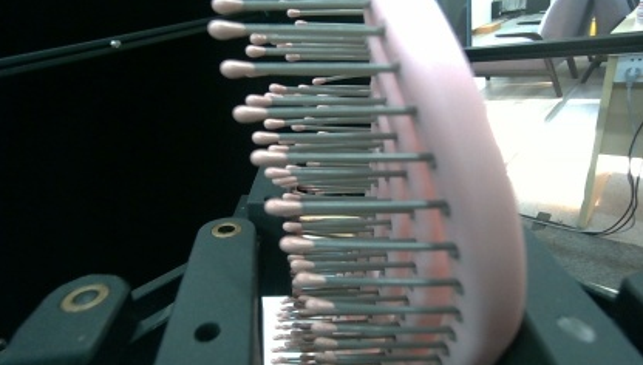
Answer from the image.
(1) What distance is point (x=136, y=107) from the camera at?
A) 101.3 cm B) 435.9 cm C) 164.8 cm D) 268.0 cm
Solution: A
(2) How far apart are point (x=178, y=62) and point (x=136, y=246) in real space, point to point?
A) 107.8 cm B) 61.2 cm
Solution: B
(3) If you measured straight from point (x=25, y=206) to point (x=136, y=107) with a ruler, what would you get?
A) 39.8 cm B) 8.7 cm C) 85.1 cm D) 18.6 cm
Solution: A
